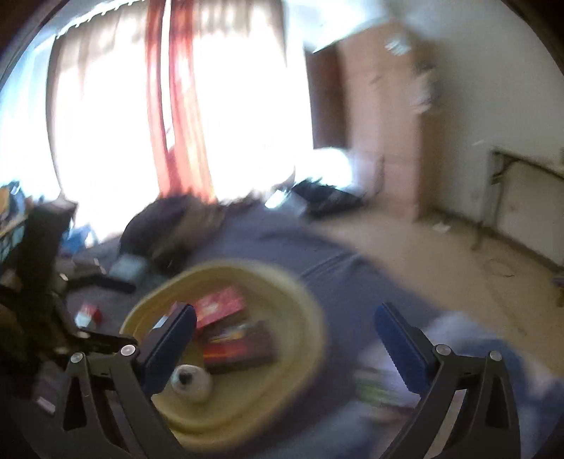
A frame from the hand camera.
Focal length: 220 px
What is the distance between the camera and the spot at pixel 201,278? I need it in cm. 34.8
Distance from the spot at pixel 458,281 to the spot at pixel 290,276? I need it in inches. 38.1
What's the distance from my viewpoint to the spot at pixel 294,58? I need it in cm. 144.2
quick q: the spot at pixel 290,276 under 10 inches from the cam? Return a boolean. false
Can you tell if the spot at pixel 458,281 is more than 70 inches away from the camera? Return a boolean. false
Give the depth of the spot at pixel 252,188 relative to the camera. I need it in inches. 67.5
